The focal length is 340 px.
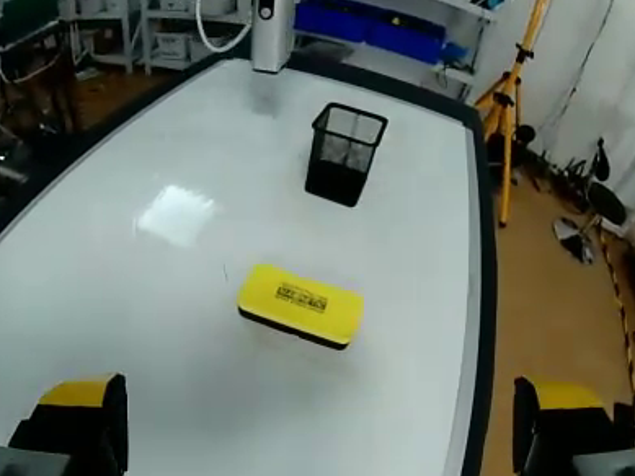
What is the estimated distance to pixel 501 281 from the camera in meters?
1.466

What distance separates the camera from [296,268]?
0.360 m

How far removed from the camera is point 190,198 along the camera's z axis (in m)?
0.407

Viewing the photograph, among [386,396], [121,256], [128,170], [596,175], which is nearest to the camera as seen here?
[386,396]

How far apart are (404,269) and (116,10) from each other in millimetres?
3026

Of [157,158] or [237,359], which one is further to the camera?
[157,158]

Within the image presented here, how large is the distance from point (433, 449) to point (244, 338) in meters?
0.199

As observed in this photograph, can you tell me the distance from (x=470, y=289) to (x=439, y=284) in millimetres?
42

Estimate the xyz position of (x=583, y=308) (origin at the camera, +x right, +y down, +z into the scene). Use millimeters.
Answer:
(1410, 384, 1398)

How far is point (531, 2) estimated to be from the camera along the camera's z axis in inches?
61.23

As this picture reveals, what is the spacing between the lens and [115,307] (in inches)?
11.55

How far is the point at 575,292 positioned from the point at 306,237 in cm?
180.2

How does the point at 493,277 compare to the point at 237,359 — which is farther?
the point at 493,277

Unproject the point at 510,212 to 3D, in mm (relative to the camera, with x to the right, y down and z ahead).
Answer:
(1151, -148, 1827)

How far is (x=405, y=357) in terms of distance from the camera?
30.7 centimetres

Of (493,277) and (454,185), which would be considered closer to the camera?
(493,277)

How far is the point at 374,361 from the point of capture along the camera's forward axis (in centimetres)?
30.2

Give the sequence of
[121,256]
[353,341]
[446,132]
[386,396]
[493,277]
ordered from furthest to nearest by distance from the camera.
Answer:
[446,132], [493,277], [121,256], [353,341], [386,396]

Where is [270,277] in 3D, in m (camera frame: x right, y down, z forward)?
(-0.044, 0.037, 0.315)

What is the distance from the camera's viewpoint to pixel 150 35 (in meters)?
2.083

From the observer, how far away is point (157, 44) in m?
2.165

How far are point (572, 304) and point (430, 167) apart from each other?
1.518 meters

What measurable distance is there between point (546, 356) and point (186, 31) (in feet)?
9.765
